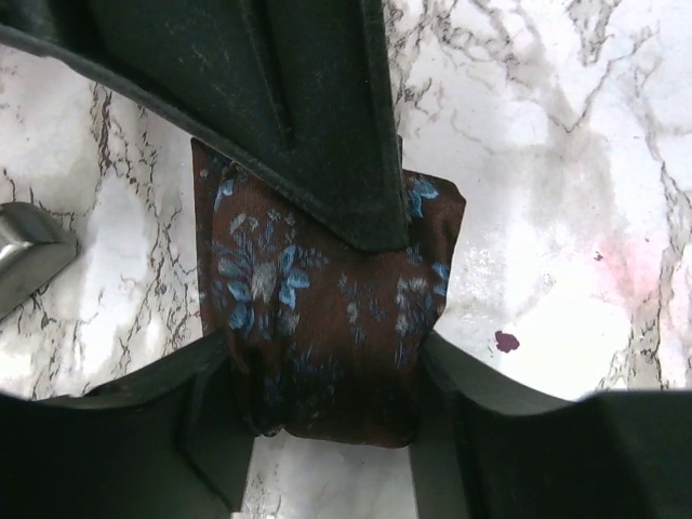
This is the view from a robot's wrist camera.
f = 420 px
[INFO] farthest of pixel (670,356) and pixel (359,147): pixel (670,356)
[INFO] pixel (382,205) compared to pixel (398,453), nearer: pixel (382,205)
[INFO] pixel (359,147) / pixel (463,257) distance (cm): 8.2
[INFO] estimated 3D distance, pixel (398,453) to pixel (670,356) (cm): 10.9
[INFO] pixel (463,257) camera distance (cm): 16.2
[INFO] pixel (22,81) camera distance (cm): 17.0
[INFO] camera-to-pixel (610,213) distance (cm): 16.6
